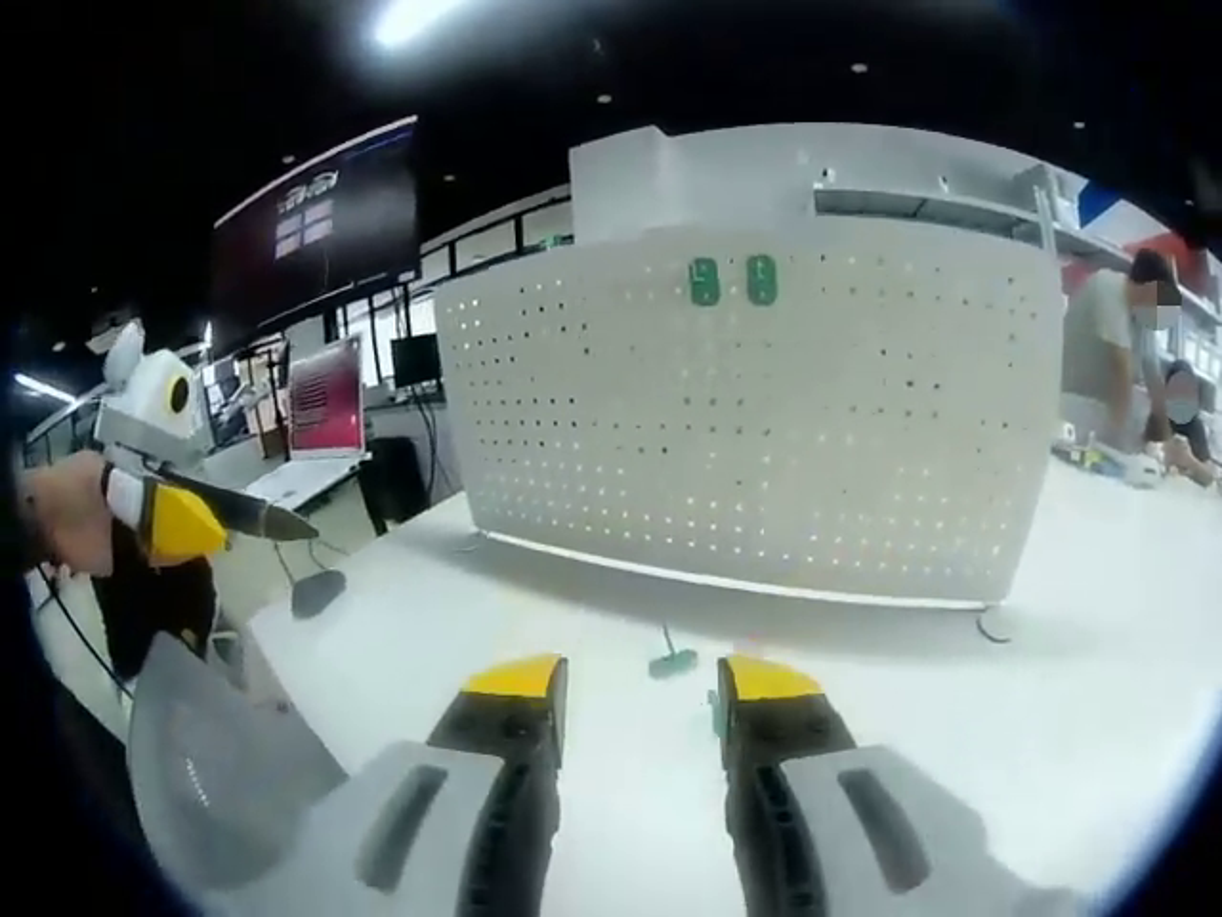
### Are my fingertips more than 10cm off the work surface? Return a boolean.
True

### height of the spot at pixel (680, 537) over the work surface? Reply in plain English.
Its height is 5.8cm.

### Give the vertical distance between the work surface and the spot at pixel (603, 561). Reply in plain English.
It's 0.0cm up.

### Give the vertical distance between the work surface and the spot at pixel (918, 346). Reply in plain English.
It's 26.5cm up.

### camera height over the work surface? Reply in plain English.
It's 27.9cm up.

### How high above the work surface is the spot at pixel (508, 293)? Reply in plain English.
It's 33.8cm up.

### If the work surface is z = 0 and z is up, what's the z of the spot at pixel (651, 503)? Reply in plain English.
Its height is 9.5cm.

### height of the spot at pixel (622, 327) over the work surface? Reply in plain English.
It's 28.1cm up.

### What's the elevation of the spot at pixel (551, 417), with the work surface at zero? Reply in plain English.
It's 18.8cm up.

